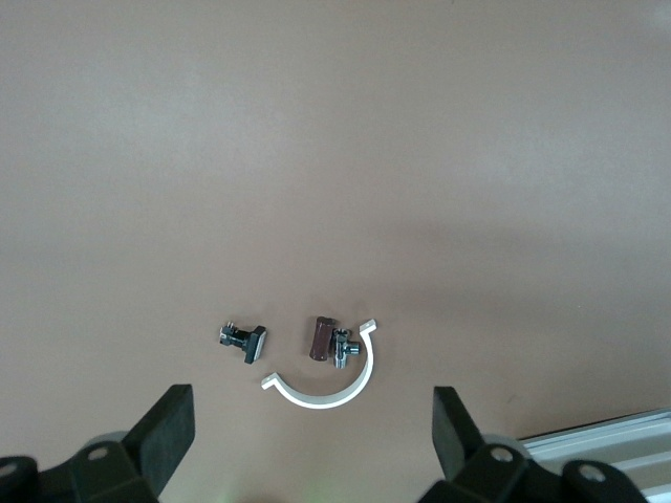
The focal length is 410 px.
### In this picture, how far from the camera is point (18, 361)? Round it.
24 inches.

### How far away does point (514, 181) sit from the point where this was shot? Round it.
23 inches.

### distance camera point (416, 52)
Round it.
22 inches.

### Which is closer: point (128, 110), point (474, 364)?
Point (128, 110).

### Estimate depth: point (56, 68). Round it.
21 inches.

